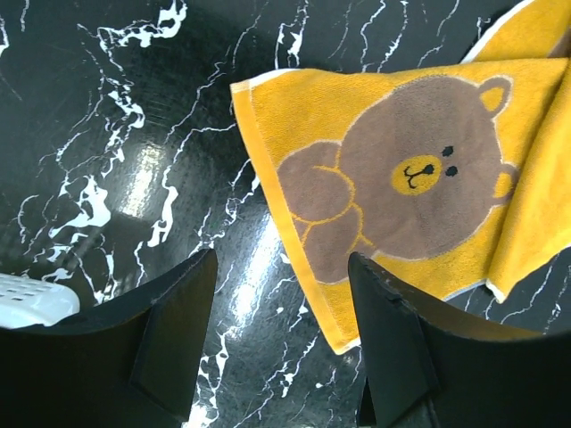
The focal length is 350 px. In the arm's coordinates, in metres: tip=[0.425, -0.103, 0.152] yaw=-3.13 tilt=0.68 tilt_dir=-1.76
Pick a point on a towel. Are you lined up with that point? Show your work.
Towel: pixel (431, 171)
Where the gripper would land if lowered straight down: (256, 207)
Gap right in the picture ≈ 0.149 m
Gap up in the picture ≈ 0.029 m
Picture right, in the arm's axes = (cos(yaw), sin(yaw)) = (cos(-3.13), sin(-3.13)) = (-1.000, -0.012)
Picture up, in the arm's axes = (-sin(yaw), cos(yaw)) = (0.012, -1.000)
Move = gap right * picture right + gap up * picture up = 0.149 * (-1.000, -0.012) + 0.029 * (0.012, -1.000) = (-0.149, -0.031) m
Target = tip + move = (0.425, -0.103) + (-0.149, -0.031) = (0.276, -0.134) m
Distance to move = sqrt((-0.149)^2 + (-0.031)^2) = 0.152 m
Lined up (within 0.02 m)? 0.152 >= 0.02, so no
